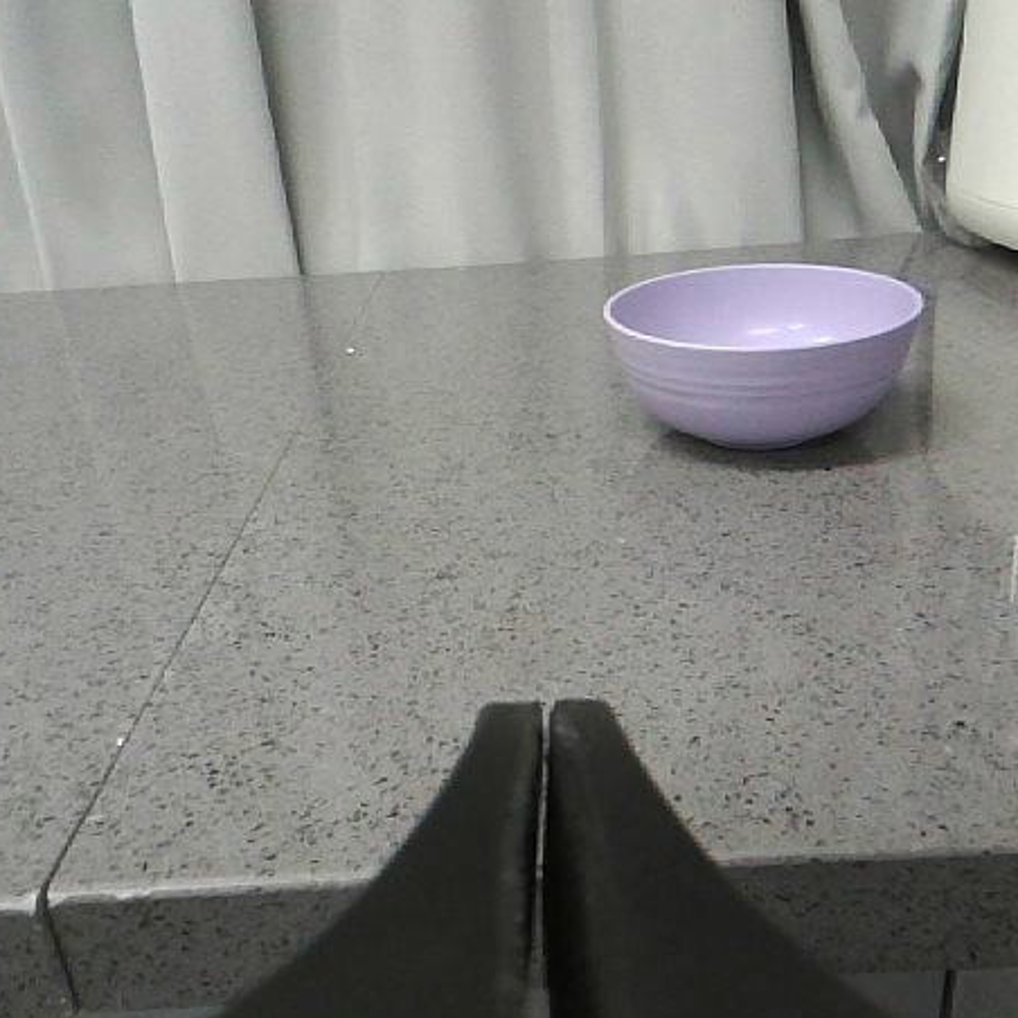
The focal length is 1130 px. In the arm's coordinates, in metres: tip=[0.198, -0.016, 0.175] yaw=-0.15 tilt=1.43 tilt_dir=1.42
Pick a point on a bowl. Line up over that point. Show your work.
Bowl: pixel (764, 352)
Where the gripper would land: below the image
Offset right in the image ≈ 0.086 m
Offset up in the image ≈ 0.314 m
Image right, in the arm's axes = (cos(yaw), sin(yaw)) = (cos(-0.15), sin(-0.15)) = (0.989, -0.149)
Image up, in the arm's axes = (-sin(yaw), cos(yaw)) = (0.149, 0.989)
Move = offset right × image right + offset up × image up = 0.086 × (0.989, -0.149) + 0.314 × (0.149, 0.989) = (0.132, 0.298) m
Goal = tip + move = (0.198, -0.016) + (0.132, 0.298) = (0.330, 0.282) m
Length of the move = √(0.132² + 0.298²) = 0.326 m
Lined up to begin with (within 0.02 m)? 0.326 ≥ 0.02, so no
